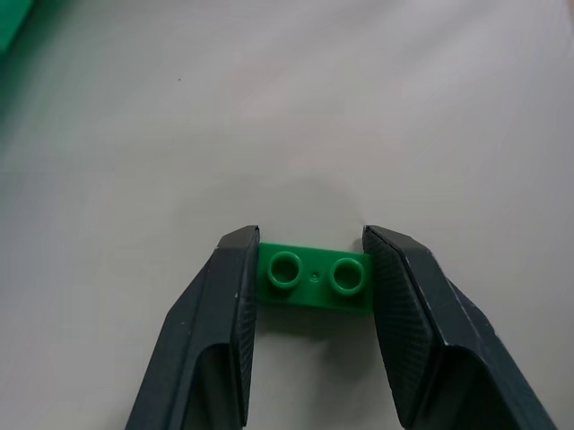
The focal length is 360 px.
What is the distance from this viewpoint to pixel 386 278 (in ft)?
0.307

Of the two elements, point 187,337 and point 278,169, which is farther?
point 278,169

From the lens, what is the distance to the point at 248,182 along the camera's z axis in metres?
0.120

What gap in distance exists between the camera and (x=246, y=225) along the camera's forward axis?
0.368ft

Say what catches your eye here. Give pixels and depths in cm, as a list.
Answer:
- small green block [316, 278]: 9.4 cm

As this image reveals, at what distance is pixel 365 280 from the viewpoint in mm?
94

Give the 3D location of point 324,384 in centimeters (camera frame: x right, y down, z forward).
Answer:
(1.0, 4.6, 9.5)

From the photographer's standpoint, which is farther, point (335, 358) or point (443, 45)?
point (443, 45)

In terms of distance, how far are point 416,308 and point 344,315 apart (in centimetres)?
3.5

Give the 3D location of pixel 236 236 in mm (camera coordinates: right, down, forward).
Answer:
(-15, 6, 103)

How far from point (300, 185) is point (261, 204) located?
14 millimetres

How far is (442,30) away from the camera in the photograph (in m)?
0.144

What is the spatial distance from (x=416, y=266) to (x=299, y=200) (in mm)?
48

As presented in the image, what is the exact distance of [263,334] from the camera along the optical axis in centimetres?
9.9

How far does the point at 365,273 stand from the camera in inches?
3.72

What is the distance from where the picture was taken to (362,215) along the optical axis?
11.1 cm

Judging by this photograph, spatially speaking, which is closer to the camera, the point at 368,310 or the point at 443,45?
the point at 368,310

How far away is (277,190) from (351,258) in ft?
0.120
